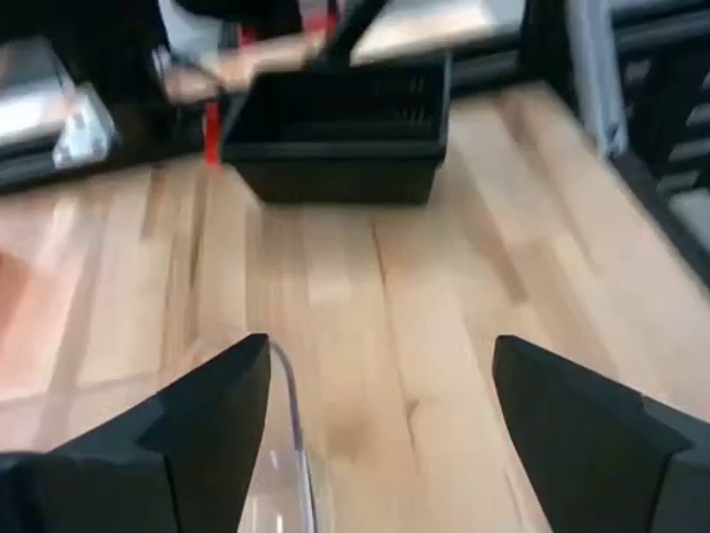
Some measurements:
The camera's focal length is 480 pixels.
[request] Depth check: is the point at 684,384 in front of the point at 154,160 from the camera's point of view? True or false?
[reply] True.
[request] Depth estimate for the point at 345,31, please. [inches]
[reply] It's about 14.8 inches away.
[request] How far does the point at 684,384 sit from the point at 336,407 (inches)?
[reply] Approximately 7.2 inches.
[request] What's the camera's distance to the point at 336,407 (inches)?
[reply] It's about 10.5 inches away.
